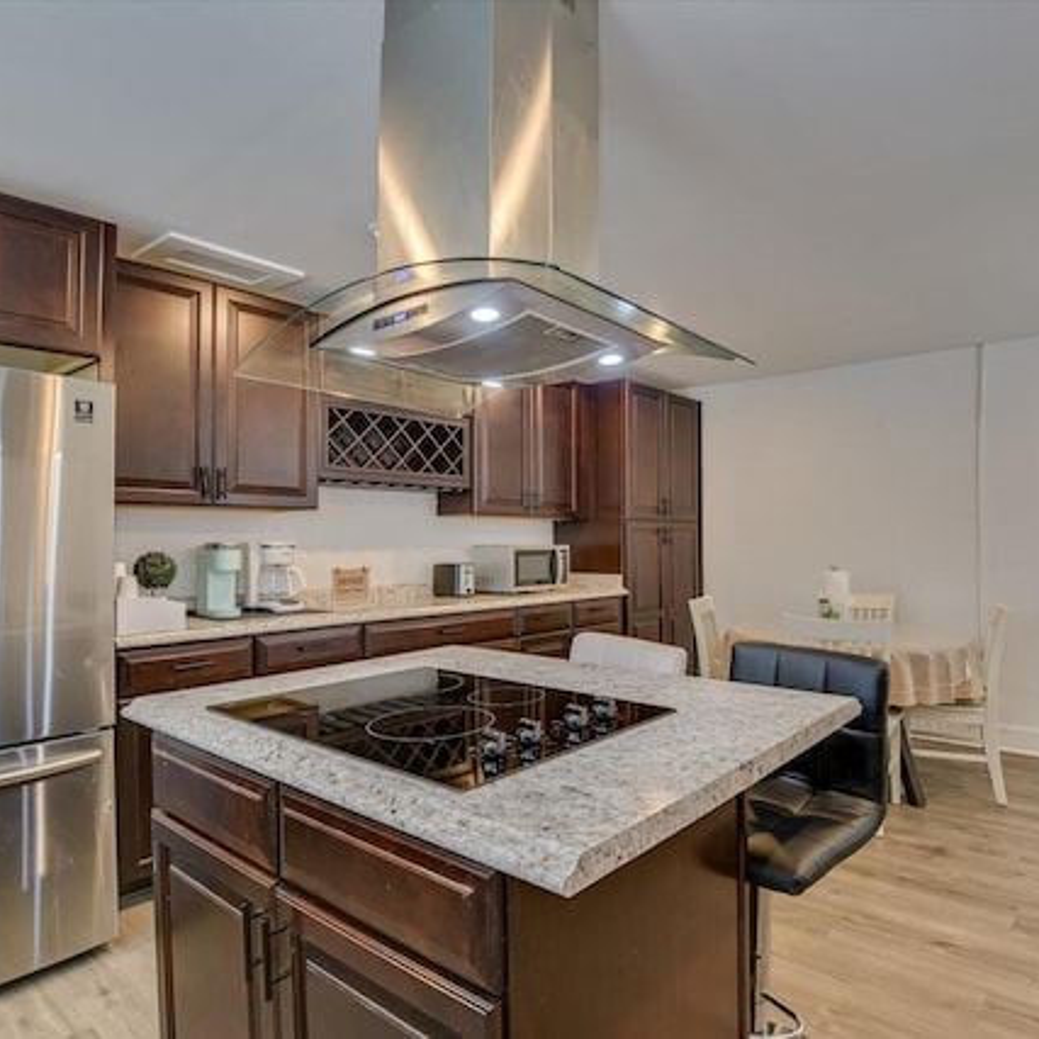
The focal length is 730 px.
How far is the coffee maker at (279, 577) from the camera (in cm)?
320.5
